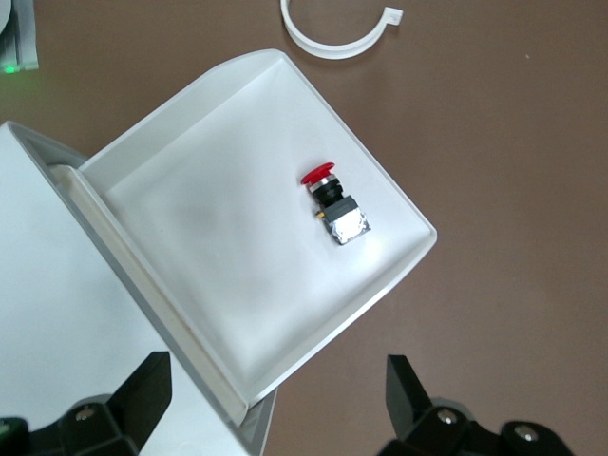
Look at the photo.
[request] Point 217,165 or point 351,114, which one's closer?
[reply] Of point 351,114 and point 217,165, the camera is closer to point 217,165.
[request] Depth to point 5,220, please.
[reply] Along the camera's viewing axis, point 5,220 is 288 mm out.
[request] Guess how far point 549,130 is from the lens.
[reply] From where the picture was taken, point 549,130 is about 522 mm away.
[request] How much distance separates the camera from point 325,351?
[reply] Judging by eye, point 325,351 is 509 mm from the camera.
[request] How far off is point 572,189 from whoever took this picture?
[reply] The depth of point 572,189 is 514 mm.
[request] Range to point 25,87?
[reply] Seen from the camera, point 25,87 lies at a depth of 555 mm.
